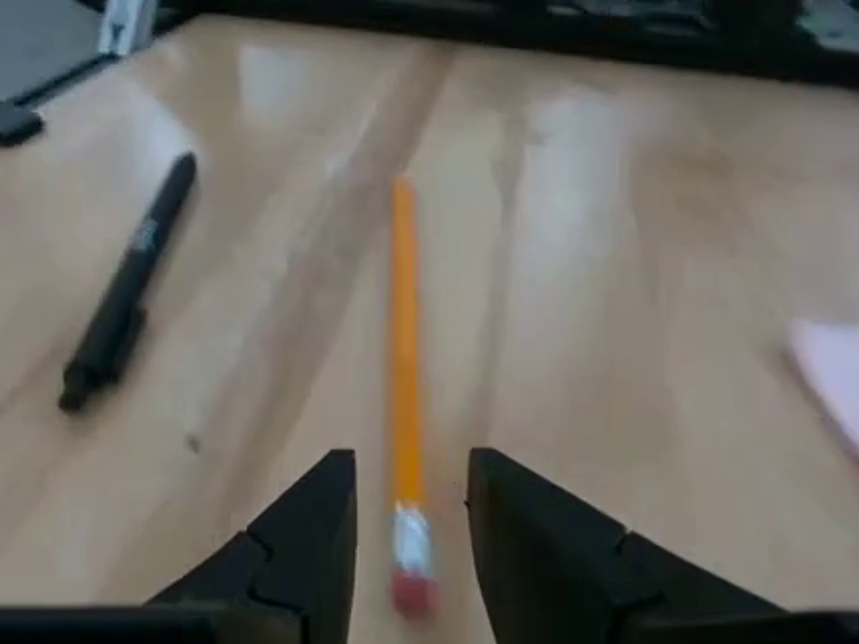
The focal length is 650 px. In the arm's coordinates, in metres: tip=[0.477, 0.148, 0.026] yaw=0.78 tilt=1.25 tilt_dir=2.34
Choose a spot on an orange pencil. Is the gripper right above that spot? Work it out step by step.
Orange pencil: pixel (412, 544)
Spot straight below the gripper: (396, 574)
Error right in the picture: about 0.004 m
Error up in the picture: about 0.006 m
Picture right, in the arm's axes = (cos(yaw), sin(yaw)) = (cos(0.78), sin(0.78)) = (0.711, 0.703)
Picture up, in the arm's axes = (-sin(yaw), cos(yaw)) = (-0.703, 0.711)
Move = error right * picture right + error up * picture up = 0.004 * (0.711, 0.703) + 0.006 * (-0.703, 0.711) = (-0.001, 0.007) m
Goal = tip + move = (0.477, 0.148) + (-0.001, 0.007) = (0.476, 0.155) m
Distance to move = sqrt((-0.001)^2 + 0.007^2) = 0.007 m
Lined up (within 0.02 m)? 0.007 < 0.02, so yes
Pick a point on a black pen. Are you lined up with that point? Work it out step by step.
Black pen: pixel (95, 368)
Spot straight below the gripper: (396, 574)
Error right in the picture: about -0.074 m
Error up in the picture: about 0.053 m
Picture right, in the arm's axes = (cos(yaw), sin(yaw)) = (cos(0.78), sin(0.78)) = (0.711, 0.703)
Picture up, in the arm's axes = (-sin(yaw), cos(yaw)) = (-0.703, 0.711)
Move = error right * picture right + error up * picture up = -0.074 * (0.711, 0.703) + 0.053 * (-0.703, 0.711) = (-0.090, -0.014) m
Goal = tip + move = (0.477, 0.148) + (-0.090, -0.014) = (0.387, 0.134) m
Distance to move = sqrt((-0.090)^2 + (-0.014)^2) = 0.091 m
Lined up (within 0.02 m)? 0.091 >= 0.02, so no
